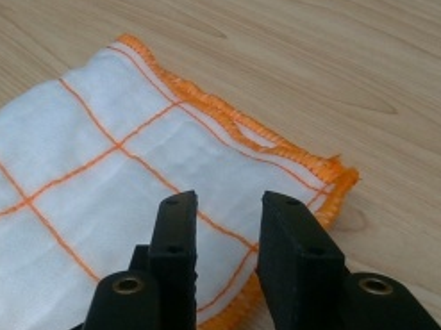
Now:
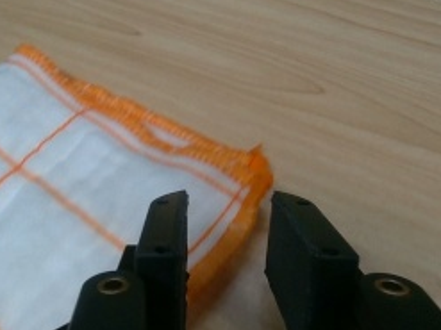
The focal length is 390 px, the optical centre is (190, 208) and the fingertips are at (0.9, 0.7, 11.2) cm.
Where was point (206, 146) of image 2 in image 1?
[291, 148]
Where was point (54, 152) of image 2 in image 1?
[153, 136]
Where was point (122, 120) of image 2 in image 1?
[215, 115]
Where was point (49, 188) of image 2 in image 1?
[149, 167]
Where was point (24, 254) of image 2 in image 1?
[130, 222]
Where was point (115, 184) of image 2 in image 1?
[211, 171]
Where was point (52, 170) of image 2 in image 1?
[152, 152]
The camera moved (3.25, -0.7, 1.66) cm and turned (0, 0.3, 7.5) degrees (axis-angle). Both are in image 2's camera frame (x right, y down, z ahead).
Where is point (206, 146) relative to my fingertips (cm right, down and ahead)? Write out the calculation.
Same point in image 1: (291, 148)
Lens distortion: small
Corrected for the turn = (291, 148) rotated by (0, -0.3, -7.5) degrees = (280, 136)
Parallax in x = 280 - 206 = 74 px
Pixels from centre = 280 - 190 = 90 px
Depth = (focal length * move right - pixels from centre * move ahead) / parallax = (390 * 3.25 - 90 * 1.66) / 74 = (1267.5 - 149.4) / 74 = 1118.1 / 74 = 15.1 cm
Right of the camera = (x - centre x) * depth / focal length = (206 - 190) * 15.1 / 390 = 0.6 cm
Down from the camera = (y - centre y) * depth / focal length = (146 - 208) * 15.1 / 390 = -2.4 cm
Offset = (right, down, depth) - fingertips = (0.6, -2.4, 15.1) - (0.9, 0.7, 11.2) = (-0.3, -3.1, 3.9) cm
Between the fingers? no
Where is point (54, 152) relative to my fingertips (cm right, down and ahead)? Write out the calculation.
Same point in image 1: (153, 136)
Lens distortion: small
Corrected for the turn = (153, 136) rotated by (0, -0.3, -7.5) degrees = (142, 142)
Parallax in x = 142 - 54 = 88 px
Pixels from centre = 142 - 190 = -48 px
Depth = (focal length * move right - pixels from centre * move ahead) / parallax = (390 * 3.25 - (-48) * 1.66) / 88 = (1267.5 - (-79.68)) / 88 = 1347.18 / 88 = 15.3 cm
Right of the camera = (x - centre x) * depth / focal length = (54 - 190) * 15.3 / 390 = -5.3 cm
Down from the camera = (y - centre y) * depth / focal length = (152 - 208) * 15.3 / 390 = -2.2 cm
Offset = (right, down, depth) - fingertips = (-5.3, -2.2, 15.3) - (0.9, 0.7, 11.2) = (-6.2, -2.9, 4.1) cm
Between the fingers? no
